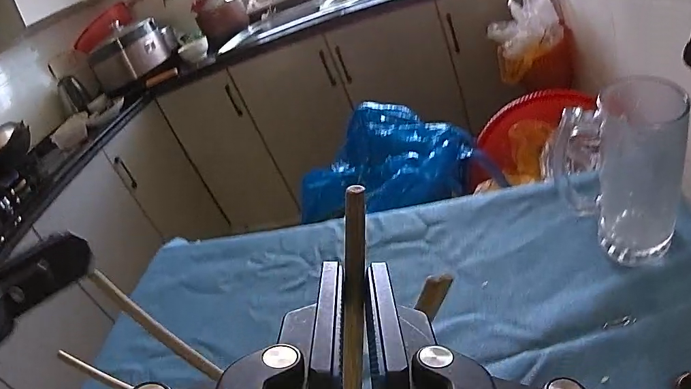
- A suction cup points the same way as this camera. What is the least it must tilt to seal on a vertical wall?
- 34°.
